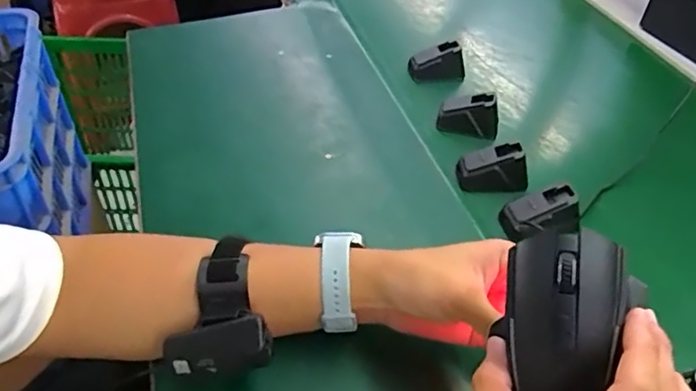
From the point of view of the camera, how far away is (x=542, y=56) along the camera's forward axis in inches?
39.34

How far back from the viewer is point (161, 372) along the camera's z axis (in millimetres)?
429

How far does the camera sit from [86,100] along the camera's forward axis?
1498 millimetres

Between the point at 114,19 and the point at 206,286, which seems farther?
the point at 114,19

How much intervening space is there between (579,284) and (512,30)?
871 mm

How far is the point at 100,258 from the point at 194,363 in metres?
0.115

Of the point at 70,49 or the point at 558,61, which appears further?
the point at 70,49

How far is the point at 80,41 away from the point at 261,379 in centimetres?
127.1

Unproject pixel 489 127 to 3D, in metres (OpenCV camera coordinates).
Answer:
(0.156, -0.075, 0.631)

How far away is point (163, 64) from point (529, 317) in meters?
0.610

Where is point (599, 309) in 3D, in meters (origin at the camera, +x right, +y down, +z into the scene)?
(0.129, 0.059, 0.292)

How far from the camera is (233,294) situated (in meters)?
0.400

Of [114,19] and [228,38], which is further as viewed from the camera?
[114,19]

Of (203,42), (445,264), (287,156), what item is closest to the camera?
(445,264)

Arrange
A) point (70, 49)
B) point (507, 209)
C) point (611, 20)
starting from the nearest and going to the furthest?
point (507, 209) < point (611, 20) < point (70, 49)

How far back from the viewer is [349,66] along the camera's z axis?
0.733m

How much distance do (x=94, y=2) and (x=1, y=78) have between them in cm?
70.8

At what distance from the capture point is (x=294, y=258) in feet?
1.391

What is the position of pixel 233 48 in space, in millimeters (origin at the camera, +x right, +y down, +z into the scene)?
(-155, -199, 771)

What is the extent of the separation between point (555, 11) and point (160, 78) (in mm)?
652

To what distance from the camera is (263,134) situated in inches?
25.22

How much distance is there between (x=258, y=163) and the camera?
1.978 feet

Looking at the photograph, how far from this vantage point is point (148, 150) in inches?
24.75
